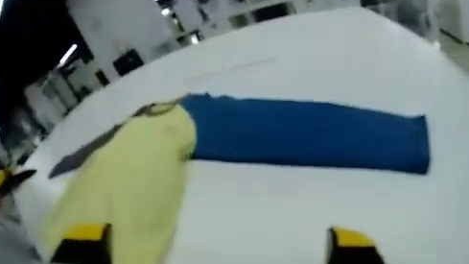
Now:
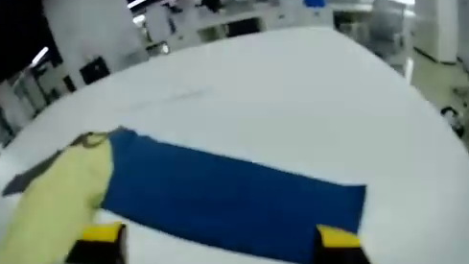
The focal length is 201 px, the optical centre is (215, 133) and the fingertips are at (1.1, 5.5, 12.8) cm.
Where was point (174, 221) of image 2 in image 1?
[276, 154]
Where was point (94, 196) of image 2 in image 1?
[183, 147]
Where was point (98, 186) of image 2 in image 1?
[185, 139]
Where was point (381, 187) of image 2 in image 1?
[438, 120]
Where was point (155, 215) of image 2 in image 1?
[259, 152]
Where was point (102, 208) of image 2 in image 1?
[192, 159]
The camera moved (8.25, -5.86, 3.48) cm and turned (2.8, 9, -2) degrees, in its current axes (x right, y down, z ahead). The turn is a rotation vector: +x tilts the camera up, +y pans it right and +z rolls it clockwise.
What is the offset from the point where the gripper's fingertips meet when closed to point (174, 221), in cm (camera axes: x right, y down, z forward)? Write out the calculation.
In image 1: (276, 154)
Lens distortion: too large to triangulate
Estimated depth ≈ 19.9 cm
Right of the camera ≈ -4.5 cm
Down from the camera ≈ 9.5 cm
From the fingertips = (right, down, depth) − fingertips = (-4.5, 9.5, 19.9) − (1.1, 5.5, 12.8) = (-5.6, 4.0, 7.1) cm
Between the fingers? no
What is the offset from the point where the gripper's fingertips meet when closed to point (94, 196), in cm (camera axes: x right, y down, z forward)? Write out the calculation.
In image 1: (183, 147)
Lens distortion: too large to triangulate
Estimated depth ≈ 24.7 cm
Right of the camera ≈ -17.8 cm
Down from the camera ≈ 9.3 cm
From the fingertips = (right, down, depth) − fingertips = (-17.8, 9.3, 24.7) − (1.1, 5.5, 12.8) = (-18.9, 3.8, 11.9) cm
Between the fingers? no
